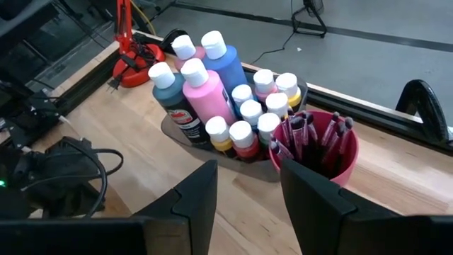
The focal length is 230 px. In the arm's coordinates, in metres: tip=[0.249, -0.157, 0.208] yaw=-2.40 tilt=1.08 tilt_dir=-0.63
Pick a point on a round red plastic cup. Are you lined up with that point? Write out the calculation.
Round red plastic cup: pixel (333, 159)
Where the gripper would land if lowered straight down: (304, 253)
Error right in the image ≈ 0.052 m
Error up in the image ≈ 0.068 m
Image right, in the arm's axes = (cos(yaw), sin(yaw)) = (cos(-2.40), sin(-2.40)) = (-0.737, -0.675)
Image up, in the arm's axes = (-sin(yaw), cos(yaw)) = (0.675, -0.737)
Move = error right * image right + error up * image up = 0.052 * (-0.737, -0.675) + 0.068 * (0.675, -0.737) = (0.008, -0.085) m
Goal = tip + move = (0.249, -0.157) + (0.008, -0.085) = (0.257, -0.242) m
Distance to move = sqrt(0.008^2 + (-0.085)^2) = 0.085 m
Lined up (within 0.02 m)? 0.085 >= 0.02, so no
